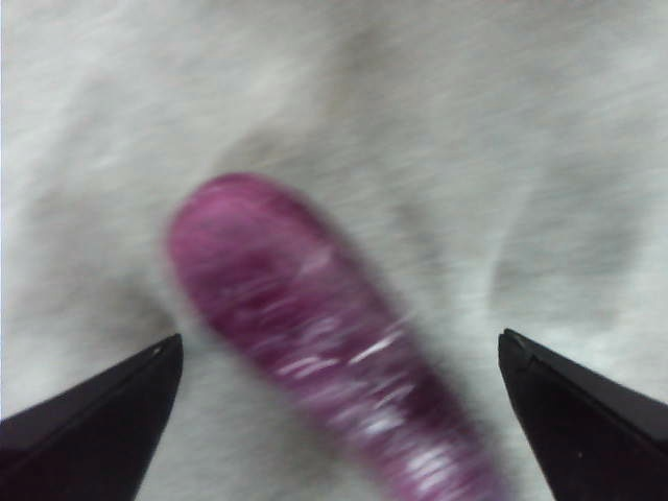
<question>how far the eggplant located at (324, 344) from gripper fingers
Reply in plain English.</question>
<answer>roughly 25mm</answer>
